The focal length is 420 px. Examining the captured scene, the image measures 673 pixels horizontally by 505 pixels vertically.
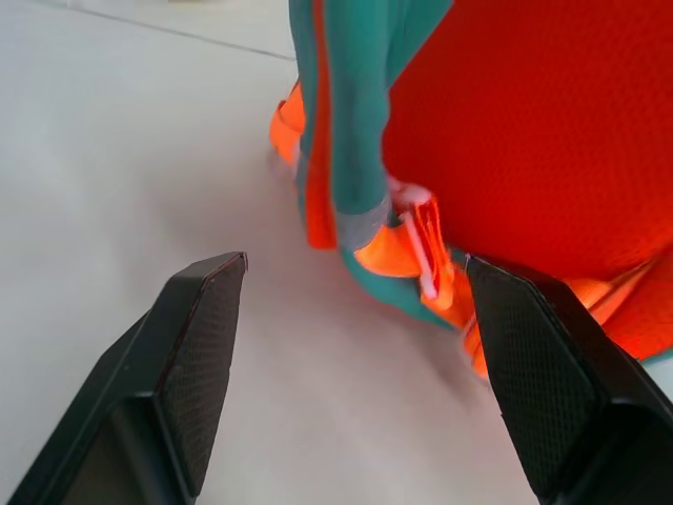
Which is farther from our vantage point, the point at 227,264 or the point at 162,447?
the point at 227,264

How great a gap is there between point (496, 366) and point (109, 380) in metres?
0.069

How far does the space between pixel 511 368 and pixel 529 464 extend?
1.6 centimetres

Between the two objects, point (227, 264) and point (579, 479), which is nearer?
point (579, 479)

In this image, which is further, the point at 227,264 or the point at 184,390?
the point at 227,264

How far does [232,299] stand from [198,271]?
0.048 ft

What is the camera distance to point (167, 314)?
0.066 meters

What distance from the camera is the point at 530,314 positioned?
7.0cm

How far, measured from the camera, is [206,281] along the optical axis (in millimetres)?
73

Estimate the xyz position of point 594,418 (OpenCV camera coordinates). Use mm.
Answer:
(36, 23, 56)

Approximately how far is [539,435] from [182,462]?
57 mm

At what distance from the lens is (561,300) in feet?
0.225

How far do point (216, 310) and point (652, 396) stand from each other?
6.8 cm

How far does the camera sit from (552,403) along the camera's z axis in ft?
0.208

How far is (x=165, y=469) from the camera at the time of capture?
61 millimetres

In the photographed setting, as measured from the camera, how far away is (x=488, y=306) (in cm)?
8.9

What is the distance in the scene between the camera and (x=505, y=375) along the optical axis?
0.259 ft

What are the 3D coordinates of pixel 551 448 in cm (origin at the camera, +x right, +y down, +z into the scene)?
(3.4, 3.1, 6.4)

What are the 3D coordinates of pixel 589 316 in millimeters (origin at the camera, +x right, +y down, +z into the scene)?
(41, 10, 65)

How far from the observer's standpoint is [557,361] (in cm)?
6.3
